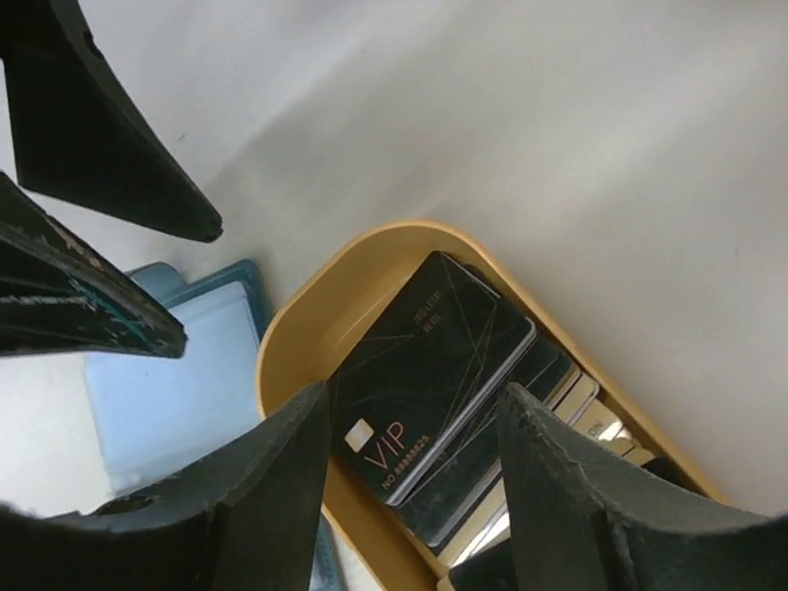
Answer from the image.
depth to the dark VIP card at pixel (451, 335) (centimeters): 22
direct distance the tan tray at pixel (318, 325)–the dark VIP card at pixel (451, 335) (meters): 0.05
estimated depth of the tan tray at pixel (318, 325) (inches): 9
